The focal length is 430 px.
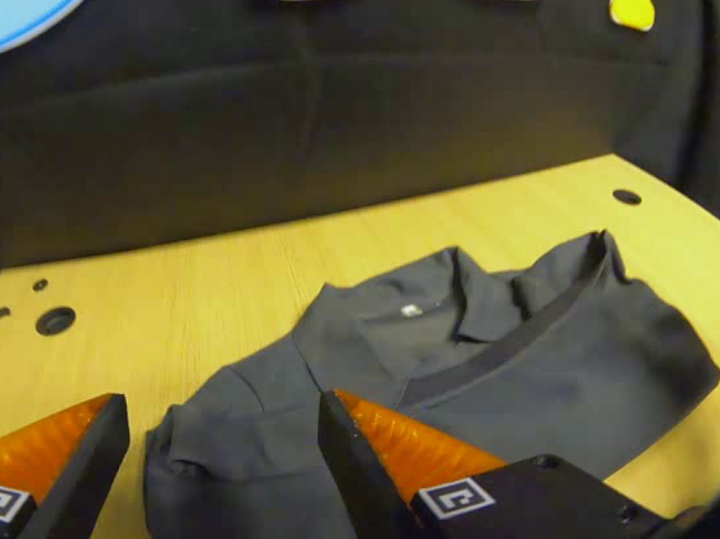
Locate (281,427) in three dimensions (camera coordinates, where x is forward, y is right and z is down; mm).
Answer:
(313, -53, 145)

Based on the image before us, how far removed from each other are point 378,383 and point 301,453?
0.09m

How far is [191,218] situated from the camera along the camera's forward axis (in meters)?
0.43

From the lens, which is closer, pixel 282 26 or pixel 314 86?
pixel 282 26

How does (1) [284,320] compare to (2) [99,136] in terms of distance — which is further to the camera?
(1) [284,320]

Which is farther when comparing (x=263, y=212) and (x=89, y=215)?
(x=263, y=212)

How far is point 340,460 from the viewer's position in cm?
12.8

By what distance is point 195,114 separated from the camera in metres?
0.32

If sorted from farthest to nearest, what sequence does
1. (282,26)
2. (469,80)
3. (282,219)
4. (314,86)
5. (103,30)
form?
(282,219) → (469,80) → (314,86) → (282,26) → (103,30)

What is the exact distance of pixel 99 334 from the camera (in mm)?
381

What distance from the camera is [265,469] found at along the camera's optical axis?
279 mm

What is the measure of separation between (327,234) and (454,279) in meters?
0.18

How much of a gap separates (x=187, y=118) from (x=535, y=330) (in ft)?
1.29

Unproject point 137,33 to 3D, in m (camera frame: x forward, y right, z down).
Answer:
(0.235, -0.156, -0.204)

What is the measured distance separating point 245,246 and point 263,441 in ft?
0.97

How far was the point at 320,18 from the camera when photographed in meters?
0.28

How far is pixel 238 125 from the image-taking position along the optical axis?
347 millimetres

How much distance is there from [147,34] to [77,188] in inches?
7.48

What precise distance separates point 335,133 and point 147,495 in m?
0.41

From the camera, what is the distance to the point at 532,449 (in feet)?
0.93

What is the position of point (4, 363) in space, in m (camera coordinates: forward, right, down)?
(0.325, -0.368, 0.137)

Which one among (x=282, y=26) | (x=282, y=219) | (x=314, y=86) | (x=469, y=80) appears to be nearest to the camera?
(x=282, y=26)

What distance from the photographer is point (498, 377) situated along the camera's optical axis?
1.129 ft
